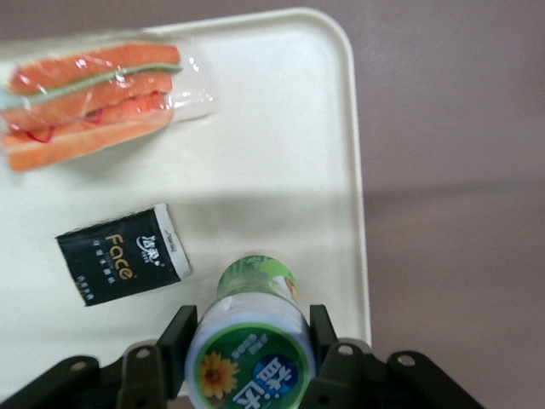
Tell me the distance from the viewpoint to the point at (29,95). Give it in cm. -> ~13.2 cm
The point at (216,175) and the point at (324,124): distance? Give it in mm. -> ~83 mm
